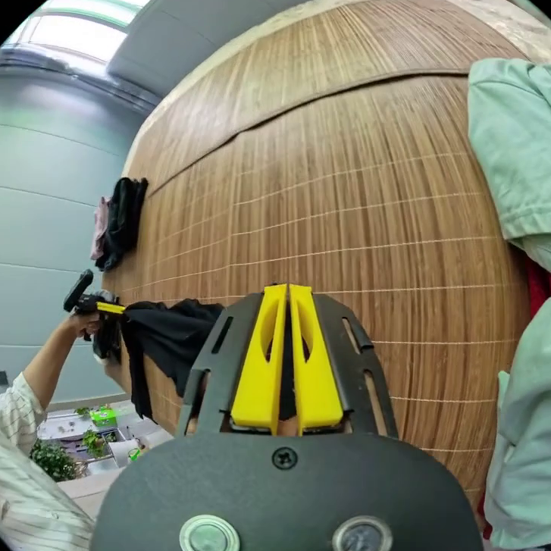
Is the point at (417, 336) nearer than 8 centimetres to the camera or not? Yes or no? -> no
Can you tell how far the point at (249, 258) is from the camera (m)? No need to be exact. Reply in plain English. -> Seen from the camera, the point at (249, 258) lies at a depth of 0.38 metres.
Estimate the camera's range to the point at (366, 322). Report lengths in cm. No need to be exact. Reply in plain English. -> The distance from the camera to the point at (366, 322) is 25 centimetres.
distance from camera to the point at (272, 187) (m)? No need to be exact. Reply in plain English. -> Along the camera's viewing axis, the point at (272, 187) is 0.38 metres out.
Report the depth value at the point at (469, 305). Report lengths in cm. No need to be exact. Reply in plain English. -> Along the camera's viewing axis, the point at (469, 305) is 18 centimetres out.
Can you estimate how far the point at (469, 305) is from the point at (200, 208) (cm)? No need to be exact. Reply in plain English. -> Going straight from the point at (200, 208) to the point at (469, 305) covers 56 centimetres.
